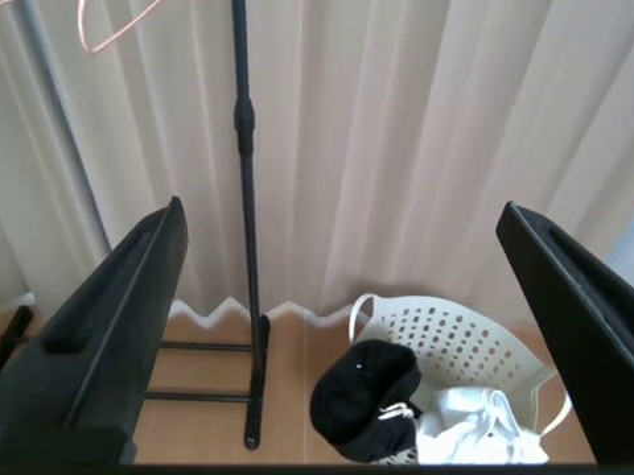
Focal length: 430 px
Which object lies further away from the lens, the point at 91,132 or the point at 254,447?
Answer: point at 254,447
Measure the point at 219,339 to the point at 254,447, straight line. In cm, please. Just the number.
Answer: 36.3
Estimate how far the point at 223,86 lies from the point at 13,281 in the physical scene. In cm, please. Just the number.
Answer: 94.7
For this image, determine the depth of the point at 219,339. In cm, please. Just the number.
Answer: 135.6
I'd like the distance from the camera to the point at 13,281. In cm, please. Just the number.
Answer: 129.7
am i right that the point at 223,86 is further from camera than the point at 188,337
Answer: no
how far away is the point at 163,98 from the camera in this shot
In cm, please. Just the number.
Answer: 89.1
